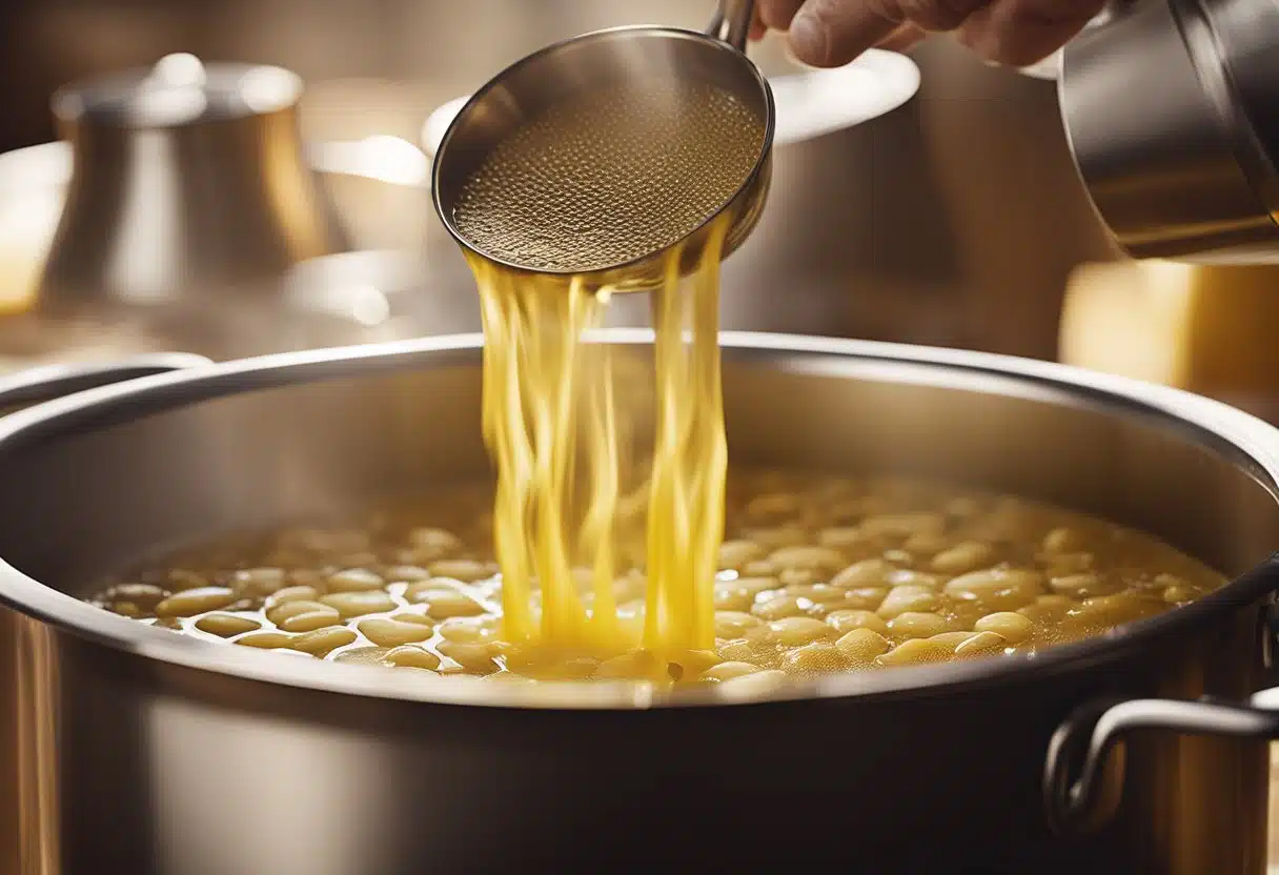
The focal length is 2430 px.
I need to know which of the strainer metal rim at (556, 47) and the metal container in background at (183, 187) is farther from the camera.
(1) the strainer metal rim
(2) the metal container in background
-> 2
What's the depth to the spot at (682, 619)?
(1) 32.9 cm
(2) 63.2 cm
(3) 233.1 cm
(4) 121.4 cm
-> 2
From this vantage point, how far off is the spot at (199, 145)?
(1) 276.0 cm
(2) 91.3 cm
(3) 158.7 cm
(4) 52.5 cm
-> 2
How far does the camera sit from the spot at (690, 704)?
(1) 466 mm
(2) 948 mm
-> 1
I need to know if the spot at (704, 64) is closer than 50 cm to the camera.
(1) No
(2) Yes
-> 1
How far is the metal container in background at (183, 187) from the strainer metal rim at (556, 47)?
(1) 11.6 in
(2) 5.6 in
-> 1
